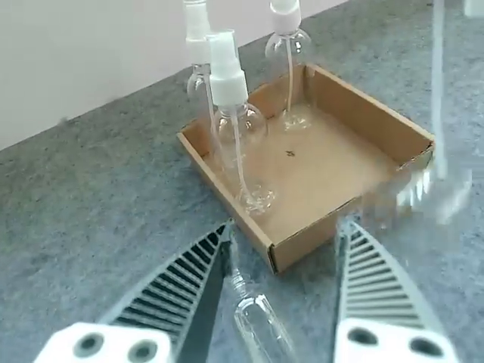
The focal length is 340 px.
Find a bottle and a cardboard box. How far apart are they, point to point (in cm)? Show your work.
Bottle: at (240, 124), depth ≈ 23.0 cm
Cardboard box: at (357, 144), depth ≈ 31.7 cm
Difference across the image ≈ 10.8 cm
Depth difference = 31.7 − 23.0 = 8.7 cm
Straight-line distance = √(difference across the image² + depth difference²) = √(10.8² + 8.7²) = 13.9 cm
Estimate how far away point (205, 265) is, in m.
0.11
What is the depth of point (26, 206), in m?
0.34
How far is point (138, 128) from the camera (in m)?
0.39
